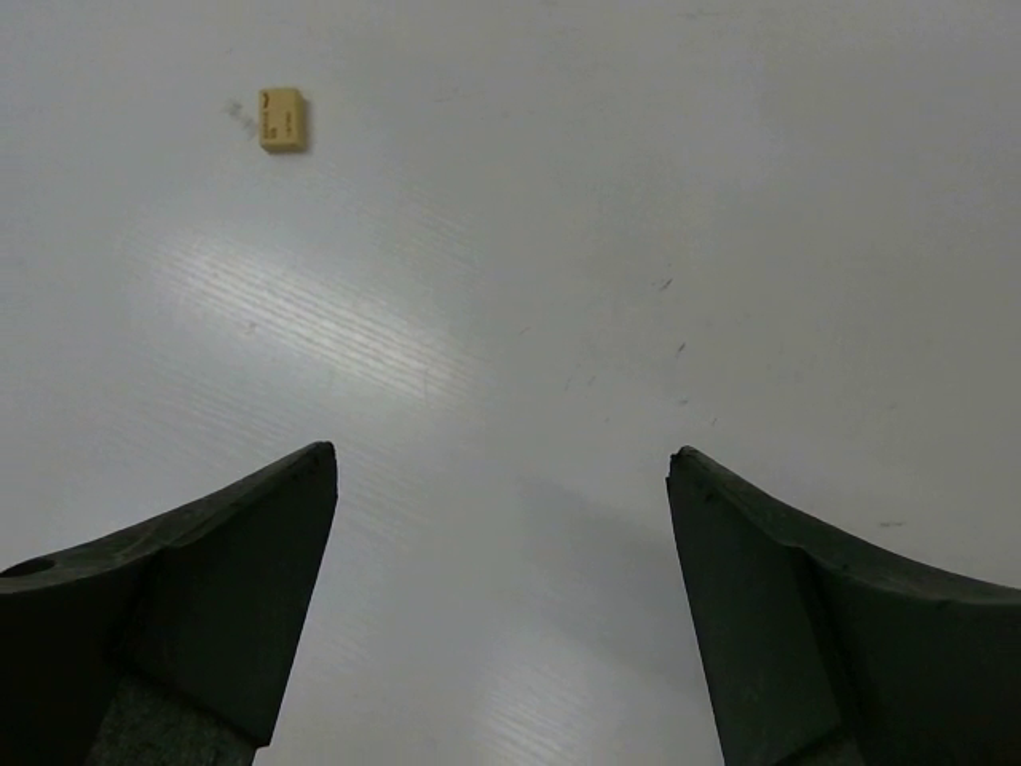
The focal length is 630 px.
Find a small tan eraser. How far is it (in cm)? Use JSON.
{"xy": [281, 104], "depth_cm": 34.8}
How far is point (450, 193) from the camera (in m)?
0.355
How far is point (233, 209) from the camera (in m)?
0.356
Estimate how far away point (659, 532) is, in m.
0.341
